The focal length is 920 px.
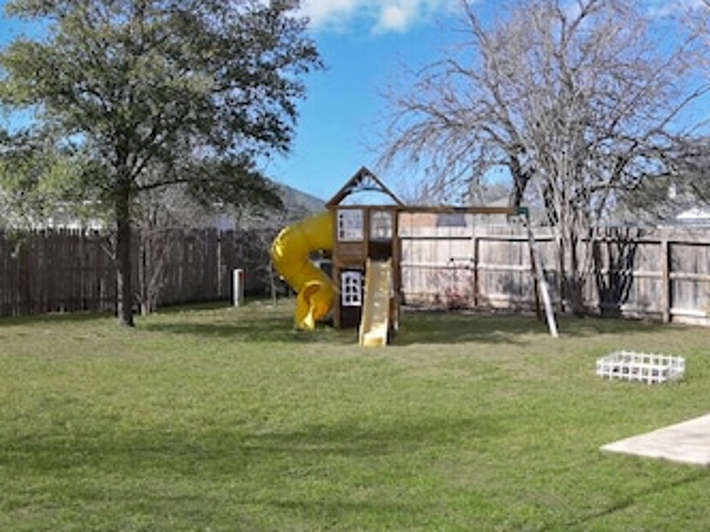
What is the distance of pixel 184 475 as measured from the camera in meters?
5.34

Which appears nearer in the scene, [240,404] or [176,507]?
[176,507]

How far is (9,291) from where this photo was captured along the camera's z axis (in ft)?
56.2

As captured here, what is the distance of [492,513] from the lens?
14.6 feet

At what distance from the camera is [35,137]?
13.6 metres

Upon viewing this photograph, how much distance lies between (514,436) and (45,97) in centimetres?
952

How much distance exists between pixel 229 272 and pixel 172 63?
334 inches

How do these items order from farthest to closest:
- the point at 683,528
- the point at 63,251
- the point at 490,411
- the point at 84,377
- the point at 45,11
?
the point at 63,251
the point at 45,11
the point at 84,377
the point at 490,411
the point at 683,528

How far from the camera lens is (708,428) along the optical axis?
6.36m

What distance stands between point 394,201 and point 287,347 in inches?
142

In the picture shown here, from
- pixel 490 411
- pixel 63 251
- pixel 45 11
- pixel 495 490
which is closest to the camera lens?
pixel 495 490

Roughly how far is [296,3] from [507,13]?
164 inches

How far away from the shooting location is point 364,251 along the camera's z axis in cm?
1446

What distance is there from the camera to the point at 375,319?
517 inches

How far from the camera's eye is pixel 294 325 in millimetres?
15027

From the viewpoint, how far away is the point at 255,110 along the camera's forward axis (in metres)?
14.3

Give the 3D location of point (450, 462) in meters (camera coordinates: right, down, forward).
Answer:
(0.58, 1.21, 5.59)

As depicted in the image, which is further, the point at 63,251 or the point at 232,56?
the point at 63,251

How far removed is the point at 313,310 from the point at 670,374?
702 centimetres

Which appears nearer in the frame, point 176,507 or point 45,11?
point 176,507

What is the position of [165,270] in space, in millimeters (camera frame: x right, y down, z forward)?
(-3978, 93, 19413)

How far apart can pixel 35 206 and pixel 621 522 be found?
1117cm

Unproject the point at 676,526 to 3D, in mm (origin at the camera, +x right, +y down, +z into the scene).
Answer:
(1492, 1209, 4197)
